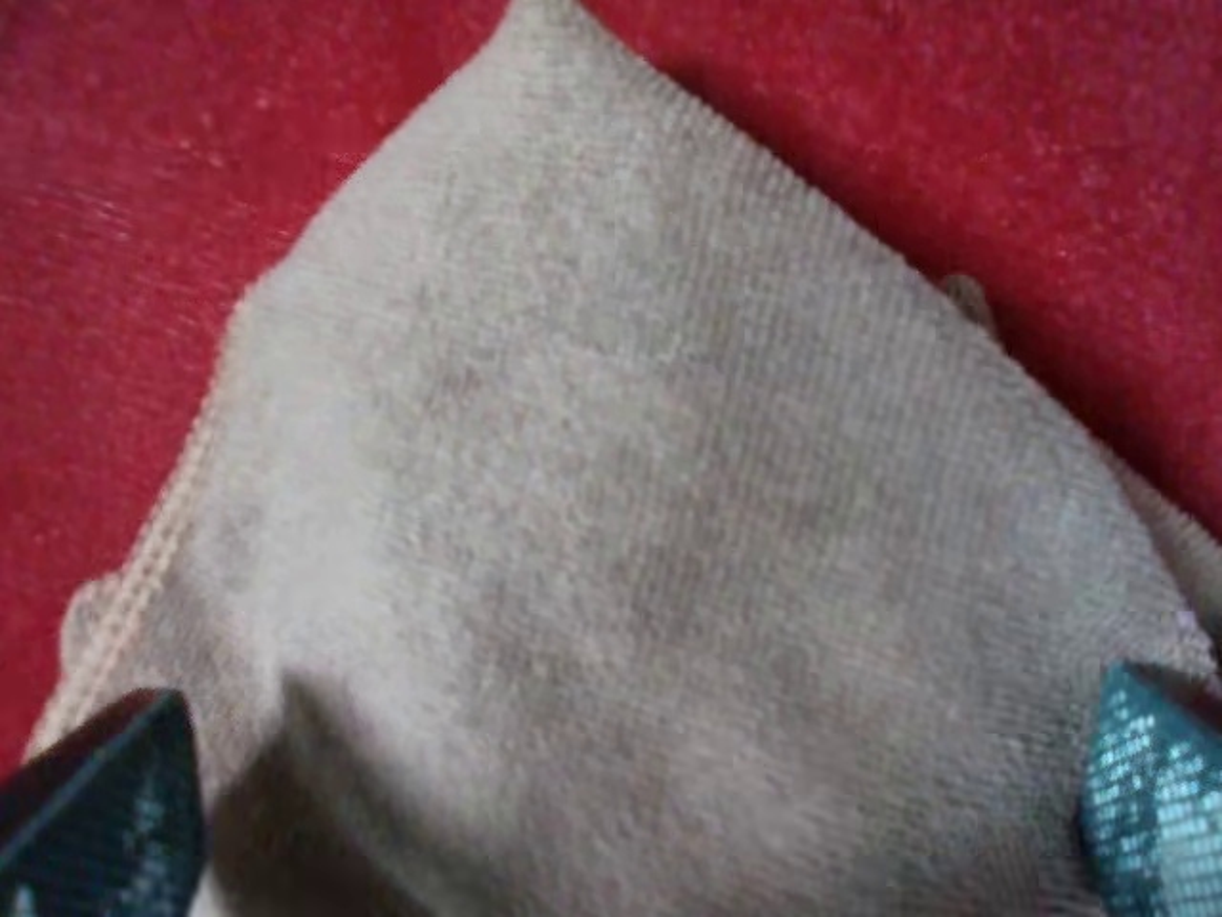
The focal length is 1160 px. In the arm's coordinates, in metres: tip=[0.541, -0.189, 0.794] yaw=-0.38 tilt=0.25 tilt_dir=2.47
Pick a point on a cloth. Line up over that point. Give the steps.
Cloth: pixel (631, 518)
Spot straight below the gripper: (638, 749)
Error right in the image ≈ -0.003 m
Error up in the image ≈ 0.023 m
Image right, in the arm's axes = (cos(yaw), sin(yaw)) = (cos(-0.38), sin(-0.38)) = (0.929, -0.371)
Image up, in the arm's axes = (-sin(yaw), cos(yaw)) = (0.371, 0.929)
Move = error right × image right + error up × image up = -0.003 × (0.929, -0.371) + 0.023 × (0.371, 0.929) = (0.006, 0.022) m
Goal = tip + move = (0.541, -0.189) + (0.006, 0.022) = (0.547, -0.167) m
Length of the move = √(0.006² + 0.022²) = 0.023 m
Lined up to begin with (within 0.02 m)? 0.023 ≥ 0.02, so no
